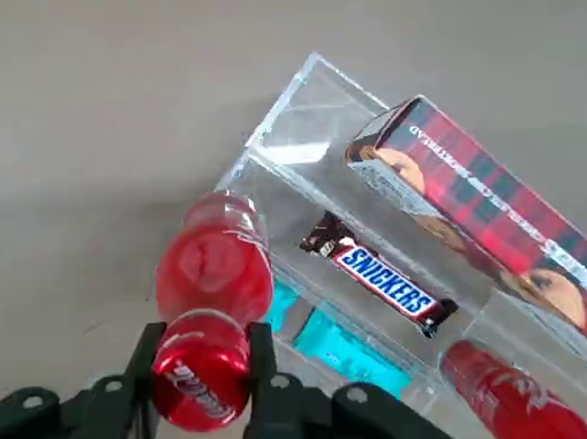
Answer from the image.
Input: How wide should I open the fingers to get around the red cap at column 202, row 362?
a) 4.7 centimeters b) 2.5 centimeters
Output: b
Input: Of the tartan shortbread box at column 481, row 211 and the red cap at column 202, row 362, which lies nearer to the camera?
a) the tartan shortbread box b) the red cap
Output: b
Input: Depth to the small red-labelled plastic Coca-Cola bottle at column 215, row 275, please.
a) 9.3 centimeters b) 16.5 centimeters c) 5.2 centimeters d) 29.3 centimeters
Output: b
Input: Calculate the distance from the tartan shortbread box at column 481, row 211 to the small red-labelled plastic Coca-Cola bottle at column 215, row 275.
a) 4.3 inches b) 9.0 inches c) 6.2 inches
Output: c
